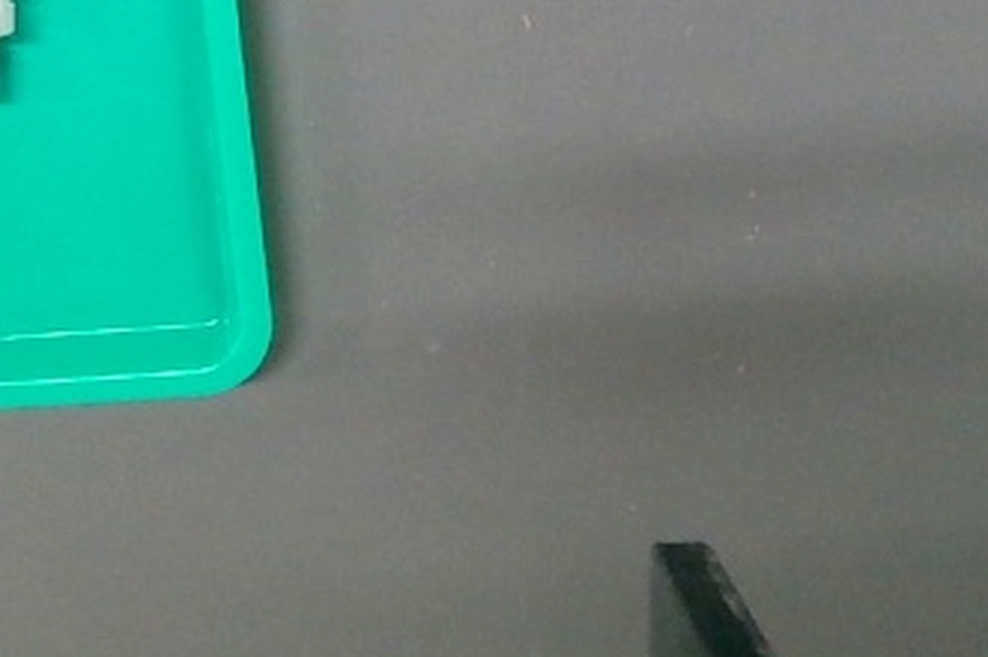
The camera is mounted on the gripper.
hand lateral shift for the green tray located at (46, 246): Left by 15.5 cm.
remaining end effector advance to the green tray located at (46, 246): 38.7 cm.
